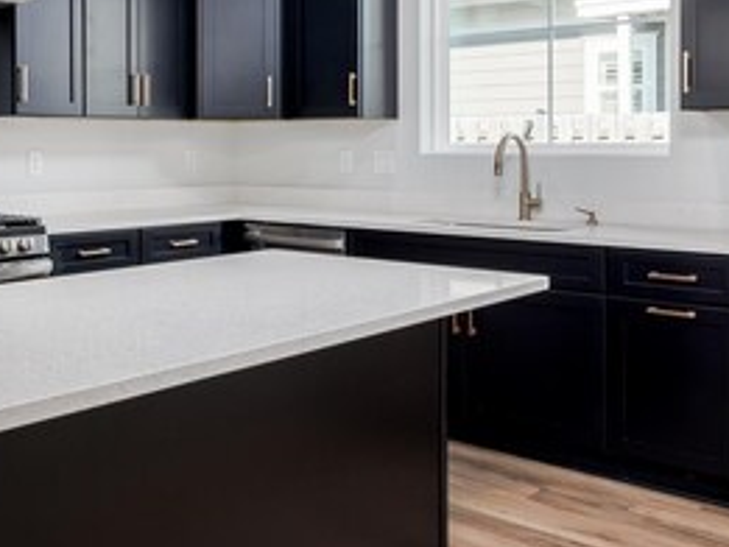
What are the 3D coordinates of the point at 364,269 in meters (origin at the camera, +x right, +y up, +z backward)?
(-0.01, 0.02, -2.77)

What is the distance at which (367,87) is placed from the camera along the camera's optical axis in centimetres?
477

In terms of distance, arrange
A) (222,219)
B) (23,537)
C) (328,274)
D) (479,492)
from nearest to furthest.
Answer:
(23,537) → (328,274) → (479,492) → (222,219)

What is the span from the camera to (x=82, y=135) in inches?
186

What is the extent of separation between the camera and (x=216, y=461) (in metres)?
2.04

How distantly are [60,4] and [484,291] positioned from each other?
2.62 m

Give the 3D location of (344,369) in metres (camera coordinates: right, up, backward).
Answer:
(-0.05, -0.22, -2.37)

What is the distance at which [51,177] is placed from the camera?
460 centimetres

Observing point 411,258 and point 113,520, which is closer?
point 113,520

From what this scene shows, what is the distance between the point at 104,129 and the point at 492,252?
2.06m

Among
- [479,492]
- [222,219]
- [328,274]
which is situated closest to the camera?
[328,274]

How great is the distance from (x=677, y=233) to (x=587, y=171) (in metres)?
0.53

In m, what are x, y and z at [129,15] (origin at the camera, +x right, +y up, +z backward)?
(-1.09, 1.20, -4.43)

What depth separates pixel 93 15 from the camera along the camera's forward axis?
427 cm

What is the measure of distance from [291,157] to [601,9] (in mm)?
1807

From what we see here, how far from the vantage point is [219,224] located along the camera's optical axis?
15.3 ft

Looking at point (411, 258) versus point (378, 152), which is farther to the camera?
point (378, 152)

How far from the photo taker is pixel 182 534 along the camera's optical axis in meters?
1.98

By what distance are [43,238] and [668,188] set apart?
8.31ft

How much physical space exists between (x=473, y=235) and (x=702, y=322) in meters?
0.89

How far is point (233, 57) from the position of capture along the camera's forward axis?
15.7 ft

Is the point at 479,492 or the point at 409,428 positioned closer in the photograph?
the point at 409,428

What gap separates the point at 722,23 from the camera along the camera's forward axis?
3.79m
